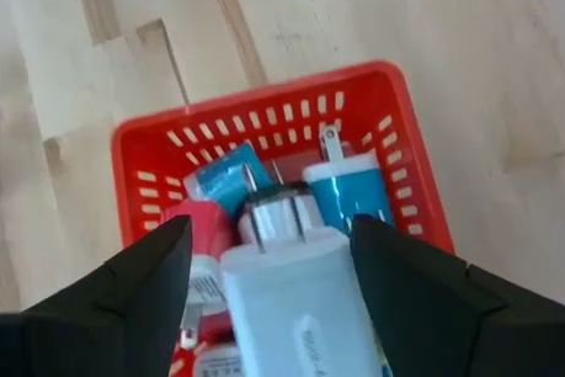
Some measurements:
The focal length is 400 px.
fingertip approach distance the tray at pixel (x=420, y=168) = 0.030 m.
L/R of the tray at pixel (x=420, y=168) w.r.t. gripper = Right.
